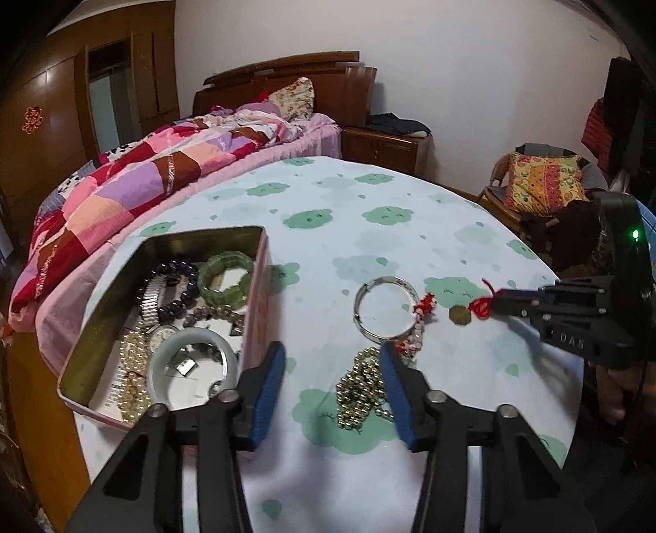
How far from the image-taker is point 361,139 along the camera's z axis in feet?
4.724

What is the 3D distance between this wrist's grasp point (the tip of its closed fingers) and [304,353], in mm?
60

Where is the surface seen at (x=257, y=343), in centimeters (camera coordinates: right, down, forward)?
(-4.9, 4.1, 16.2)

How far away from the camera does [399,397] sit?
0.083m

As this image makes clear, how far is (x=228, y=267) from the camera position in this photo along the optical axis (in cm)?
25.2

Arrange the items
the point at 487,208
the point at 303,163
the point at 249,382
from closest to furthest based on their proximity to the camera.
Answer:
1. the point at 249,382
2. the point at 303,163
3. the point at 487,208

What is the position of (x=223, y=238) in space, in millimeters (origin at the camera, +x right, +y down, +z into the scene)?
(-109, -46, 238)

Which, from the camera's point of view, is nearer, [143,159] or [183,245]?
[183,245]

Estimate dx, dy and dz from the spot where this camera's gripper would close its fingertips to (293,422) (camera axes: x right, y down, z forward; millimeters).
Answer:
(-24, 55, 14)

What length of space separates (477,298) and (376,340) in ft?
0.378

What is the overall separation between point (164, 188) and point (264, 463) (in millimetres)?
941

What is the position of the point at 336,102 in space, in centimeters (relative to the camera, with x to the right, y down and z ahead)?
(4.2, -126.1, 144.2)

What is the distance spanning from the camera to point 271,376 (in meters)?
0.091

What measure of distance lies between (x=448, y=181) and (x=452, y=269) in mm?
1781

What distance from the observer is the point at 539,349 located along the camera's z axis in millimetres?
164

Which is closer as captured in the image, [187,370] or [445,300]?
[187,370]

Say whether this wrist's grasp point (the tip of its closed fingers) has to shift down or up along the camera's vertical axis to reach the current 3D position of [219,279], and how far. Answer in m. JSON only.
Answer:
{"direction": "up", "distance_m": 0.038}

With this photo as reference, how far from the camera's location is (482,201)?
0.991 meters

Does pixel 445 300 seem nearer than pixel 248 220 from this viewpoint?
Yes

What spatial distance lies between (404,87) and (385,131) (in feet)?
1.473

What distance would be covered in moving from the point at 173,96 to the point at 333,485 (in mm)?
3925

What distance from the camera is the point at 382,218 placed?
323 millimetres

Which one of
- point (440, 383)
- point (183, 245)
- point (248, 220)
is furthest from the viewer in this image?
point (248, 220)

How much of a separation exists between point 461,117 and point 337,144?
918 millimetres

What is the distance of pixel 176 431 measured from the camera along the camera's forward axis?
6.1cm

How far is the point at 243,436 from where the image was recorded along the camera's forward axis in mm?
62

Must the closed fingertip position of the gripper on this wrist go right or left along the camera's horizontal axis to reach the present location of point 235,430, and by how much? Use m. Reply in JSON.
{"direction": "left", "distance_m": 0.029}
